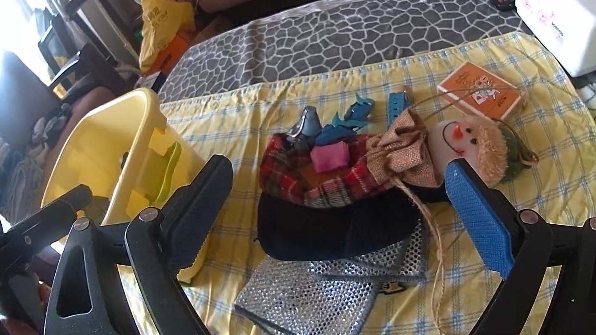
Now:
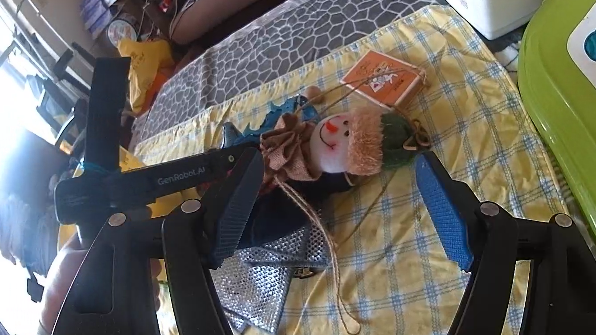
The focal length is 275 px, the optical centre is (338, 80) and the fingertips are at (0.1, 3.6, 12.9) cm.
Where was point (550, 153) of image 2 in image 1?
out of view
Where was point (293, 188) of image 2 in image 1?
[414, 193]
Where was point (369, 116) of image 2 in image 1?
[492, 127]
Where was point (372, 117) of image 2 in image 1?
[495, 129]
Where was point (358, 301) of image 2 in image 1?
[452, 316]
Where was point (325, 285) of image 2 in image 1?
[415, 301]
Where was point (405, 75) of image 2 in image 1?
[508, 93]
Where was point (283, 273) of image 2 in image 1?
[369, 288]
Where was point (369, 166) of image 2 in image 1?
[496, 177]
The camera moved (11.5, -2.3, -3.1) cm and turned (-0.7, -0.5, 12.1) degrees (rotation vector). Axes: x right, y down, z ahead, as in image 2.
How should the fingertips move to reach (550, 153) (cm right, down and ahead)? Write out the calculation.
Match in image 1: out of view, so can't triangulate
Depth by eye ≈ 17.8 cm
Right of the camera ≈ 18.2 cm
Down from the camera ≈ 6.3 cm
Offset = (right, down, depth) - fingertips = (18.2, 6.3, 17.8) - (0.1, 3.6, 12.9) = (18.1, 2.7, 4.9) cm
Between the fingers? no
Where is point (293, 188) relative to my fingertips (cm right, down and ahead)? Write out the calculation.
Match in image 1: (414, 193)
Lens distortion: noticeable, but triangulation still works here
With the camera's turn undone = (414, 193) rotated by (0.7, 0.5, -12.1) degrees = (438, 171)
Disparity in x = 438 - 293 = 145 px
Pixels from centre = 438 - 338 = 100 px
Depth = (focal length * move right - pixels from centre * move ahead) / disparity = (275 * 11.5 - 100 * (-3.1)) / 145 = (3162.5 - (-310)) / 145 = 3472.5 / 145 = 23.9 cm
Right of the camera ≈ -4.2 cm
Down from the camera ≈ 10.1 cm
Offset = (right, down, depth) - fingertips = (-4.2, 10.1, 23.9) - (0.1, 3.6, 12.9) = (-4.3, 6.5, 11.0) cm
Between the fingers? no
